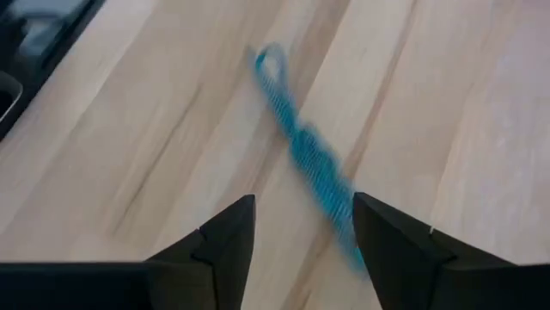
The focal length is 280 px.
<question>how far away is the point at column 44, row 179 from the camera in this shot
In centimeters, please.</question>
<answer>18.5</answer>
<question>Along the optical axis, what's the offset from the point at column 67, row 189 to the point at column 80, row 58? In centimeters, please.</question>
<answer>3.1</answer>
<question>Let me know the depth of the point at column 221, row 81. In centimeters, please.</question>
<answer>19.6</answer>
<question>What is the direct line distance between the point at column 39, row 81 and the point at column 458, row 41? In centimeters, please.</question>
<answer>30.5</answer>
<question>The point at column 458, row 41 is how far from the camera? In centimeters, please.</question>
<answer>19.0</answer>
<question>How far are the point at column 44, row 179 and the point at column 67, row 189 from each other? In centimeters, please.</question>
<answer>2.0</answer>
<question>How much distance separates the camera from the point at column 429, row 55? In centimeters, please.</question>
<answer>18.9</answer>
<question>Tell me the distance between the camera and the point at column 39, row 81. In centimeters, please.</question>
<answer>20.8</answer>
